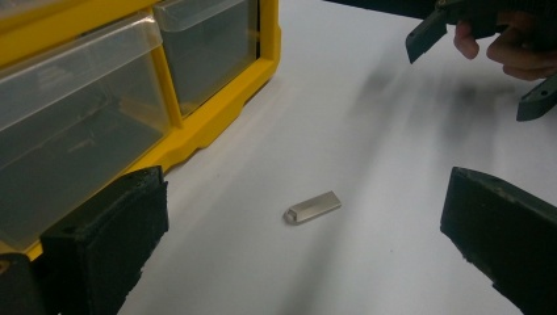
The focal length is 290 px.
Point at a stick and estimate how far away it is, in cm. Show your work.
Pixel: (314, 208)
Edges: (286, 219), (336, 197)
Size in the image = √((336 - 286)² + (219 - 197)²) = 55 px
Real size ≈ 3.9 cm
Distance from the camera = focal length × real size / size in the image = 290 × 3.9 / 55 = 20.6 cm
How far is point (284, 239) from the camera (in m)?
0.181
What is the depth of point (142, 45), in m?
0.141
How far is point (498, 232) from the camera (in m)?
0.069
